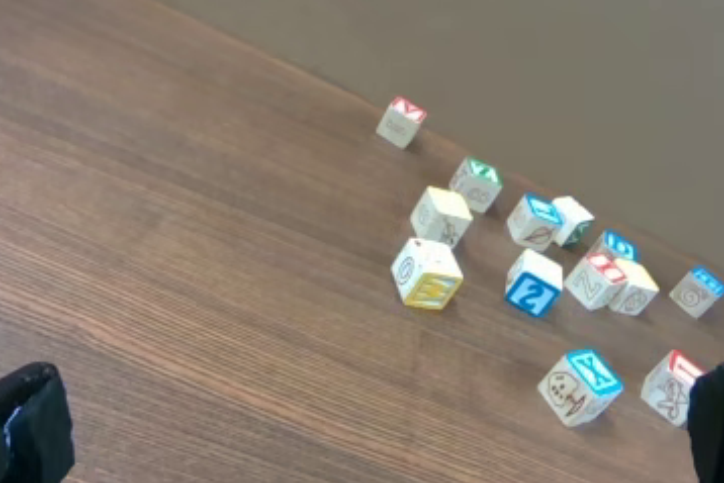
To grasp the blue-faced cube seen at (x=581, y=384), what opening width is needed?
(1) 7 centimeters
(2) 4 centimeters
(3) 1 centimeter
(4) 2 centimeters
(2) 4 centimeters
